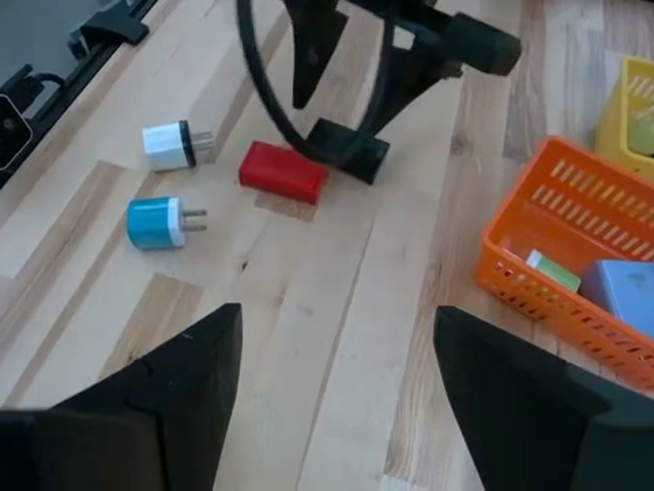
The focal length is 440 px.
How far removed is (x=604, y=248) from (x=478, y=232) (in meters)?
0.093

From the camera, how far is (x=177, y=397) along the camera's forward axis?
0.064 meters

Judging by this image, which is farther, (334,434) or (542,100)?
(542,100)

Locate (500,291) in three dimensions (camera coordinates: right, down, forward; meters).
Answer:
(0.115, 0.030, 0.302)

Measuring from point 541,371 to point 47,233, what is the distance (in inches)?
13.01

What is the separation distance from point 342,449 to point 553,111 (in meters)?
0.350

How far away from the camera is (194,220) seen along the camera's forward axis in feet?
1.054

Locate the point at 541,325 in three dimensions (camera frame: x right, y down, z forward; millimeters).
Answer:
(144, 54, 306)

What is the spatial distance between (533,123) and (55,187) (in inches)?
15.91

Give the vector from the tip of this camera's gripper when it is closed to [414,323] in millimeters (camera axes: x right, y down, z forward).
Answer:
(55, 33, 188)

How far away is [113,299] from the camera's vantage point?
28.5 cm

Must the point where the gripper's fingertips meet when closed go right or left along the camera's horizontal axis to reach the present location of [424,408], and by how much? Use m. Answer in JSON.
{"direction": "right", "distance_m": 0.055}

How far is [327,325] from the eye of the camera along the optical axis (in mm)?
291

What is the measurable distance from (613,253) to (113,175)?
0.382 m

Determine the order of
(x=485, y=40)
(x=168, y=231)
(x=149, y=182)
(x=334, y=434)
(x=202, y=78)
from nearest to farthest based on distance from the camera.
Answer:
(x=485, y=40)
(x=334, y=434)
(x=168, y=231)
(x=149, y=182)
(x=202, y=78)

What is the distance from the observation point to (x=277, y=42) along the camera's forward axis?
43.3 centimetres

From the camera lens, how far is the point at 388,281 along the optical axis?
31.2cm

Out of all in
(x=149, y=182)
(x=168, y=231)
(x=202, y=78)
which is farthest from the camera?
(x=202, y=78)

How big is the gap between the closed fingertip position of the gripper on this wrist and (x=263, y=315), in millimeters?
188

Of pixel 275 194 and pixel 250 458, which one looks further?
pixel 275 194

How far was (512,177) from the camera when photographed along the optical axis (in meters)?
0.371

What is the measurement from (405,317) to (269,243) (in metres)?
0.107

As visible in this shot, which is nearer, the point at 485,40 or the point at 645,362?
the point at 485,40

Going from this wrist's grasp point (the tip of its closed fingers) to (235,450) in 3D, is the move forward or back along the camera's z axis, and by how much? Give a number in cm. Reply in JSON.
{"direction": "forward", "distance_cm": 13.8}

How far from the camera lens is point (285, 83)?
15.88 inches

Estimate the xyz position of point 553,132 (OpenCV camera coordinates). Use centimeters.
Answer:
(19.8, -9.9, 40.2)

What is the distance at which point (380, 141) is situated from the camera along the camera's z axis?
1.206 feet
